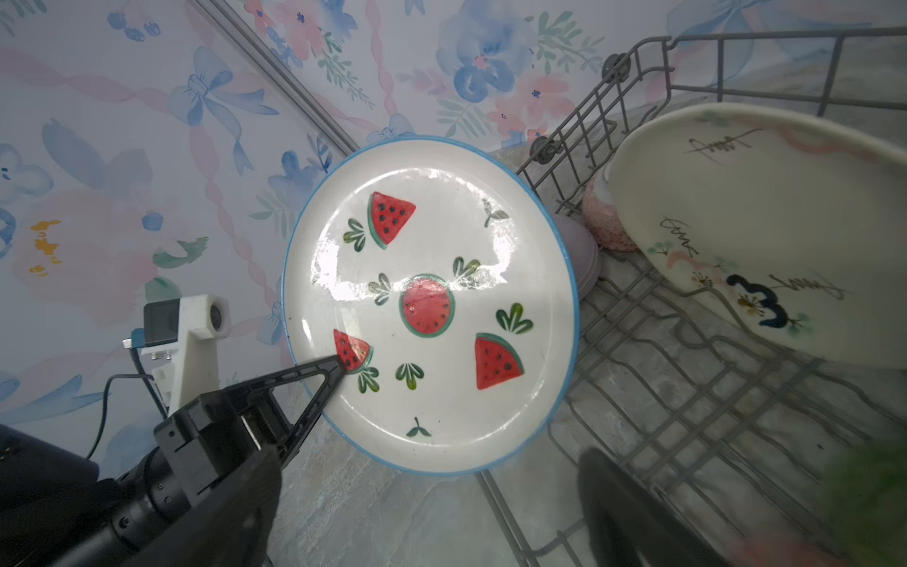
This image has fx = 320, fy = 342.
[request] how wide the cream plate at x=430, y=286 is, in inches? Tell me briefly.
[reply] It's about 8.2 inches across.
